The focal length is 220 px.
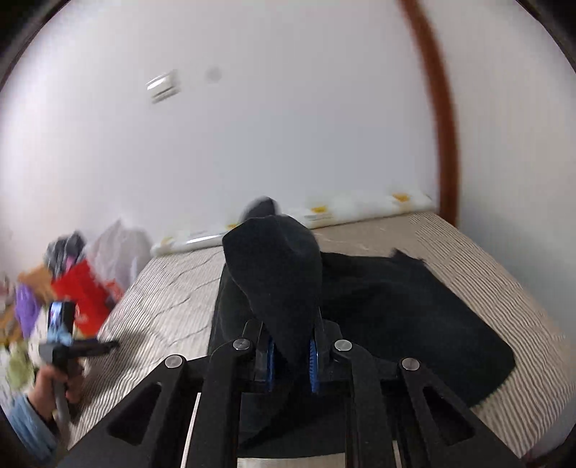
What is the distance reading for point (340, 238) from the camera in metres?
0.555

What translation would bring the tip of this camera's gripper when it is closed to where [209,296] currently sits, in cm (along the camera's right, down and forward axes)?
(-18.0, 8.2, 33.4)

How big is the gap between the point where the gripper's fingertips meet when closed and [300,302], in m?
0.038

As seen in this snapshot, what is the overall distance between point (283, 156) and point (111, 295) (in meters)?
0.776

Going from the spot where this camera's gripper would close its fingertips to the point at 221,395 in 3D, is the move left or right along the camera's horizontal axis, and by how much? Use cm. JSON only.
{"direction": "left", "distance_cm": 2.1}

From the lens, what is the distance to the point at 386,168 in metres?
0.560

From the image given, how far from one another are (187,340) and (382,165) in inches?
24.94

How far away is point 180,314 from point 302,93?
59.9 centimetres

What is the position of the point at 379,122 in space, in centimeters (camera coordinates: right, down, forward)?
(24.0, -32.5, 50.0)

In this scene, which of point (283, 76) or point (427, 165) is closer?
point (283, 76)

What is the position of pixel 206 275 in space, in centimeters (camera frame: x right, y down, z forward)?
(-20.9, 8.1, 53.1)

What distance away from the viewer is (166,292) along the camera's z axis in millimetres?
500

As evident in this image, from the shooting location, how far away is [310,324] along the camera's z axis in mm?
91

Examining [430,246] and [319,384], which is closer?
[319,384]

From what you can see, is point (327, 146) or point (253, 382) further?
point (327, 146)

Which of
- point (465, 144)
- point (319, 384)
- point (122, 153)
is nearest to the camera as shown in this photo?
point (319, 384)

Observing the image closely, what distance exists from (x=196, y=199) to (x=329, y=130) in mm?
421

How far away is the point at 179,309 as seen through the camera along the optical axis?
438 millimetres

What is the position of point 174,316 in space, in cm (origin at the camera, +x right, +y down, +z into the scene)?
(-25.1, 15.9, 42.0)

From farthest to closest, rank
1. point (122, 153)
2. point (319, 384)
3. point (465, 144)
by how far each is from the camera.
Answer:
point (122, 153)
point (465, 144)
point (319, 384)

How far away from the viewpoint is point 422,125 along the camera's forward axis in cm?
49.1

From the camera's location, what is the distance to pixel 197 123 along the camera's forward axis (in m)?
0.504

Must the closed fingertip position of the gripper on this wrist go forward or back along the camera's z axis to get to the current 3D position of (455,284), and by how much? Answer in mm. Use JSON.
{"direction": "forward", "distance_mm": 202}

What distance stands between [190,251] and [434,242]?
0.683 m

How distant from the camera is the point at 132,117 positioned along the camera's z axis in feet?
1.554

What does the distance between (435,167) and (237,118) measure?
592mm

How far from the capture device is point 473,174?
44.0 centimetres
